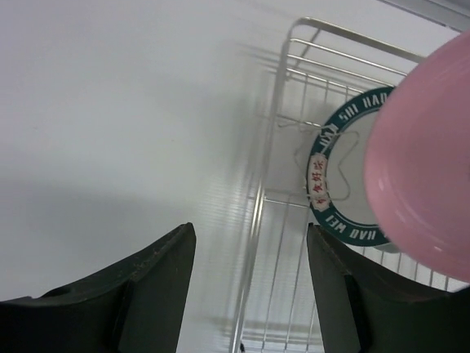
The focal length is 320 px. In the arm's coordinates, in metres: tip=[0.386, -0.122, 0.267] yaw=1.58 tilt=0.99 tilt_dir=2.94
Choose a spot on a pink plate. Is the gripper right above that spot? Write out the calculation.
Pink plate: pixel (443, 161)
Going straight down, the gripper lands at: (194, 222)
Offset right in the picture ~ 0.136 m
Offset up in the picture ~ 0.042 m
Picture right, in the arm's axes = (cos(yaw), sin(yaw)) = (cos(1.58), sin(1.58)) = (-0.009, 1.000)
Picture up, in the arm's axes = (-sin(yaw), cos(yaw)) = (-1.000, -0.009)
Move = offset right * picture right + offset up * picture up = 0.136 * (-0.009, 1.000) + 0.042 * (-1.000, -0.009) = (-0.043, 0.136) m
Goal = tip + move = (0.386, -0.122) + (-0.043, 0.136) = (0.343, 0.014) m
Length of the move = sqrt((-0.043)**2 + 0.136**2) = 0.143 m
Lined up (within 0.02 m)? 0.143 >= 0.02, so no
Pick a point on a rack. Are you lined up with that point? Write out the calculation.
Rack: pixel (330, 63)
Going straight down, the gripper lands at: (194, 222)
Offset right in the picture ~ 0.185 m
Offset up in the picture ~ 0.221 m
Picture right, in the arm's axes = (cos(yaw), sin(yaw)) = (cos(1.58), sin(1.58)) = (-0.009, 1.000)
Picture up, in the arm's axes = (-sin(yaw), cos(yaw)) = (-1.000, -0.009)
Move = offset right * picture right + offset up * picture up = 0.185 * (-0.009, 1.000) + 0.221 * (-1.000, -0.009) = (-0.223, 0.183) m
Goal = tip + move = (0.386, -0.122) + (-0.223, 0.183) = (0.163, 0.061) m
Length of the move = sqrt((-0.223)**2 + 0.183**2) = 0.288 m
Lined up (within 0.02 m)? 0.288 >= 0.02, so no
